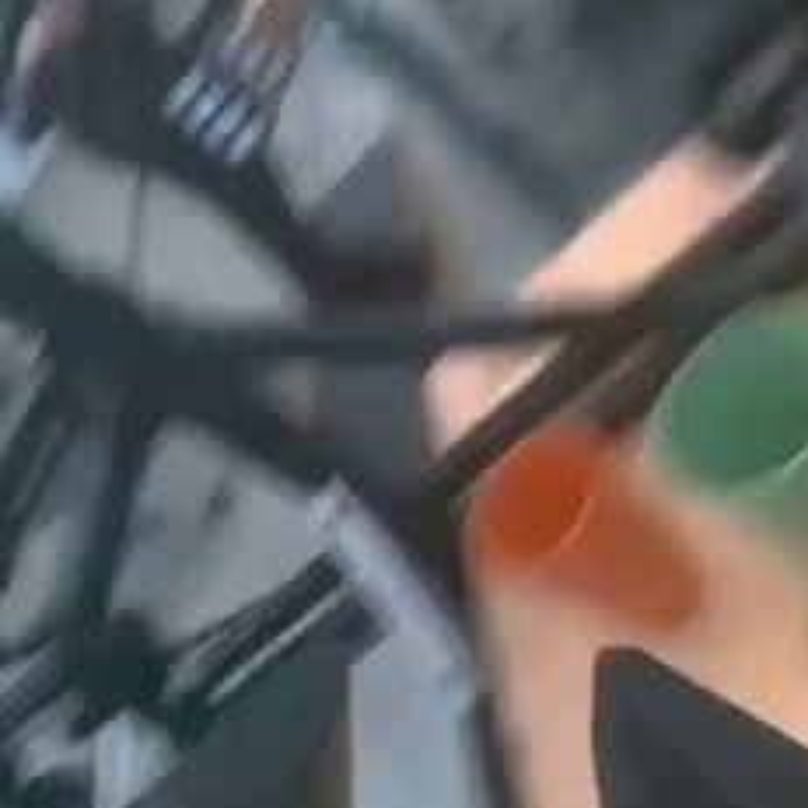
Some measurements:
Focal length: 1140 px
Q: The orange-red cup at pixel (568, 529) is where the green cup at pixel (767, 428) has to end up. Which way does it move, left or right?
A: Left
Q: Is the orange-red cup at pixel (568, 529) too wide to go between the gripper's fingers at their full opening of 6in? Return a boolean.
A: False
